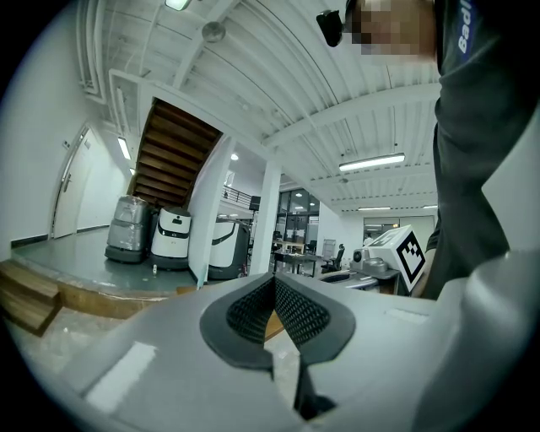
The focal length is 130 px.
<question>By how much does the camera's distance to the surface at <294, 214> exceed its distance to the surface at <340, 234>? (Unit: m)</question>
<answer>1.98</answer>
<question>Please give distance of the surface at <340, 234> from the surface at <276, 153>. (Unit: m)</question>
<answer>5.52</answer>
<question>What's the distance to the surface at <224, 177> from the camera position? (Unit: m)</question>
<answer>1.83</answer>
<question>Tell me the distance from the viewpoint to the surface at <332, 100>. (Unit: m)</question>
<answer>1.25</answer>
